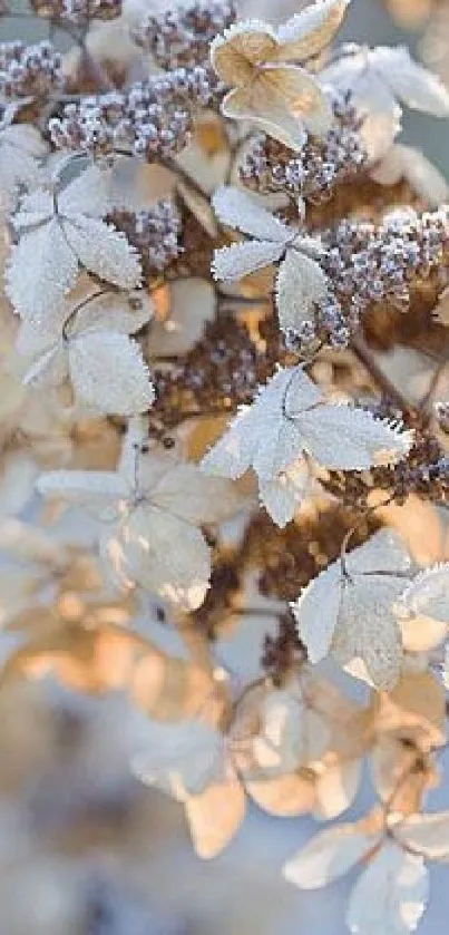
The translucent petal at [351, 438] has a depth from the camera of 41 cm.
In the real scene, the white leaf at [357, 611] and the translucent petal at [351, 438] are separated by 3 cm, point to point.
The depth of the stem at [379, 375] is 46 cm.
From the lens, the white leaf at [357, 611] is about 43 cm away.
